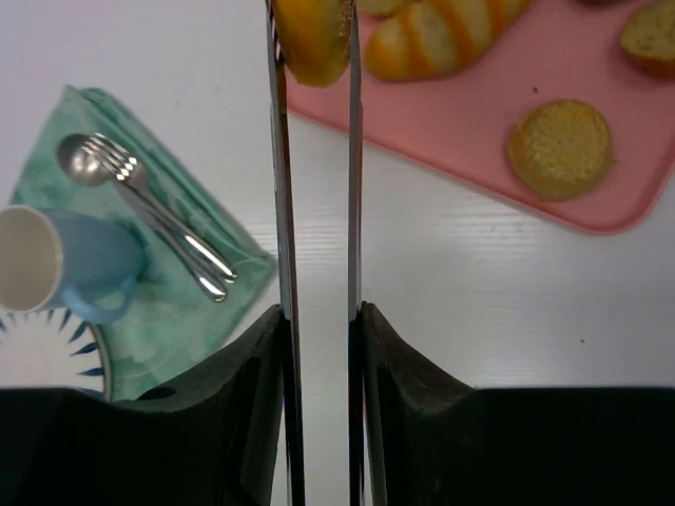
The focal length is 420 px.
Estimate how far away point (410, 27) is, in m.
0.287
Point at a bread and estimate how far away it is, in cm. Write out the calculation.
Position in the image: (561, 155)
Edge pixels: (539, 108), (584, 192)
Span in pixels = √((584 − 539)² + (192 − 108)²) = 95 px
Actual span ≈ 6.2 cm
Depth = focal length × actual span ÷ span in pixels = 420 × 6.2 ÷ 95 = 27.4 cm
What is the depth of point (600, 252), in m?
0.295
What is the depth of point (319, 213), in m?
0.347
